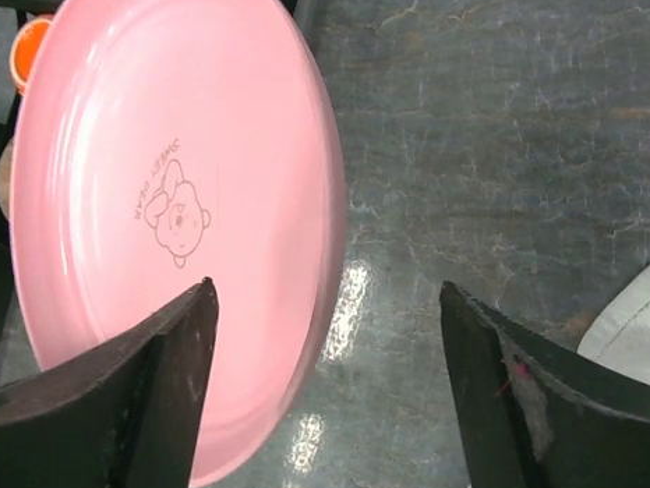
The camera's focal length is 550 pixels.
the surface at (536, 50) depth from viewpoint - 44.6 centimeters.
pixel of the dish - (172, 193)
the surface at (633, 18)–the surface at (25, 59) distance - 55.3 centimeters.
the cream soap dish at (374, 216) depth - No cream soap dish visible.
